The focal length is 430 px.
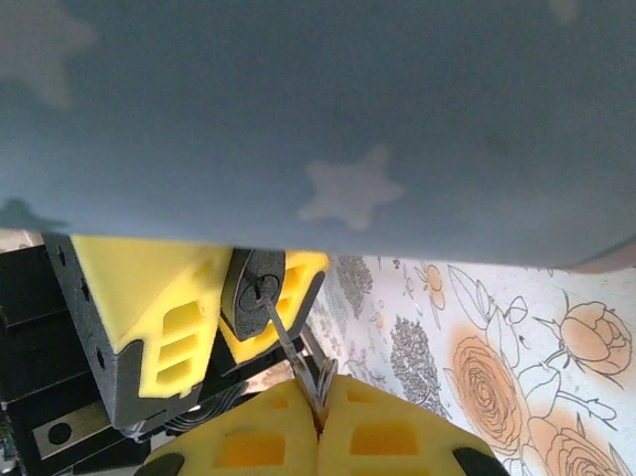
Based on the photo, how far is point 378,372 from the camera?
0.258 meters

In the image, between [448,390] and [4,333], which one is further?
[448,390]

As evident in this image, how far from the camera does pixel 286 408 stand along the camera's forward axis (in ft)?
0.250

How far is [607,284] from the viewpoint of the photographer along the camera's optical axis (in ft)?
0.293

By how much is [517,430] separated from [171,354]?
104 millimetres

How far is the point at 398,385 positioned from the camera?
0.228m

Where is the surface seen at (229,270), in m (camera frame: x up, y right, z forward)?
(-0.007, -0.020, 0.096)

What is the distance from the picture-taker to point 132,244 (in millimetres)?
89

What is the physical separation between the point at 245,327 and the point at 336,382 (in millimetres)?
34

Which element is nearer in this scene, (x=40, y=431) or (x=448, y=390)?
(x=40, y=431)

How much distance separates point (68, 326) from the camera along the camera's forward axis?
0.436 ft

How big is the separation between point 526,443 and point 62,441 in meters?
0.139

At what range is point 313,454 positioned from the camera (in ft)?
0.204

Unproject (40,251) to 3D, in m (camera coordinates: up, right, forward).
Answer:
(-0.004, -0.088, 0.134)

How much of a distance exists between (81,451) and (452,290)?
0.430ft

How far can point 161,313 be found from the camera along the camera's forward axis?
0.294ft

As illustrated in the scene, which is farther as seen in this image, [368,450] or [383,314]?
[383,314]

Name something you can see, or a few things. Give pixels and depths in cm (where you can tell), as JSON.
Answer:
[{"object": "padlock", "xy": [254, 293], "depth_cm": 10.3}, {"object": "thin grey key", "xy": [306, 372]}]
